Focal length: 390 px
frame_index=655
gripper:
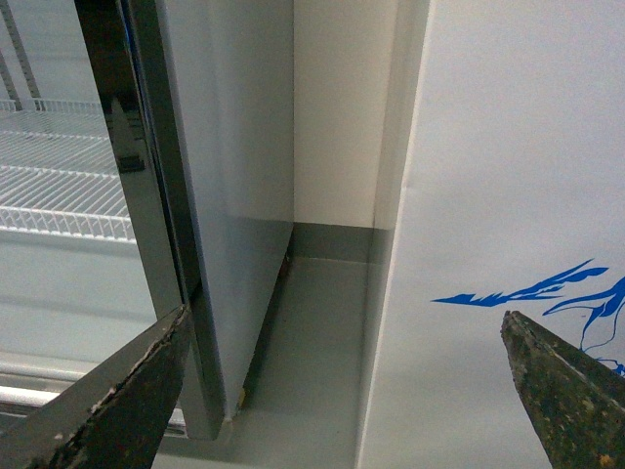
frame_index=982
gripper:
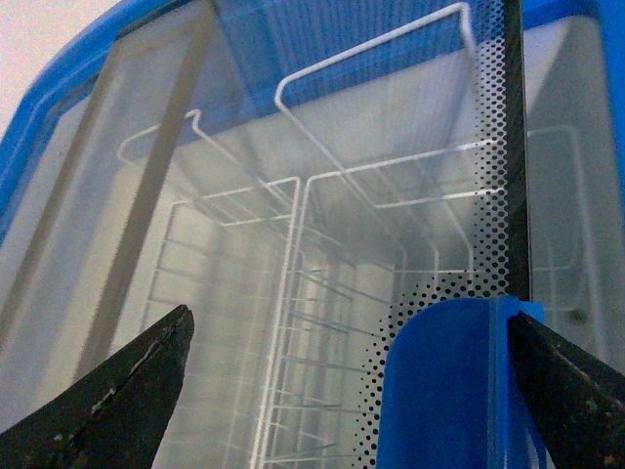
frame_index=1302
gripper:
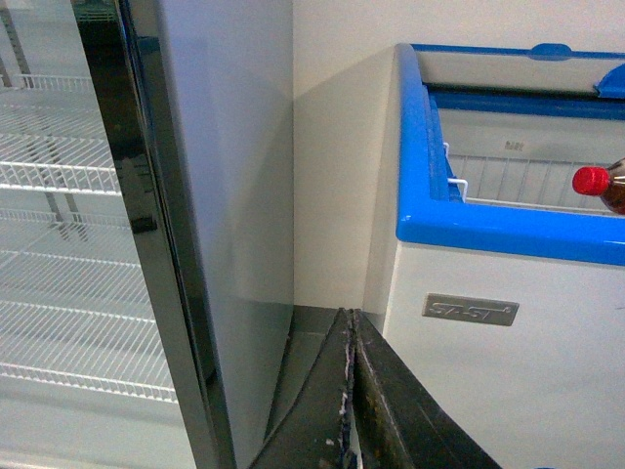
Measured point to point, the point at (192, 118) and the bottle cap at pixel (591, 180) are 14.9 inches apart.
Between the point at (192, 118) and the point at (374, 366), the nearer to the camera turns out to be the point at (374, 366).
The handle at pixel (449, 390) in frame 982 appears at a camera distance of 3.8 inches.
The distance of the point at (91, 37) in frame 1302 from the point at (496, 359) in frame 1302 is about 15.4 inches.
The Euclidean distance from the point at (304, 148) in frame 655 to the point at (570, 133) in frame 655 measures 22.7 inches.
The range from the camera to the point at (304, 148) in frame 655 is 30.3 inches.
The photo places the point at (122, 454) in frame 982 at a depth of 2.8 inches.
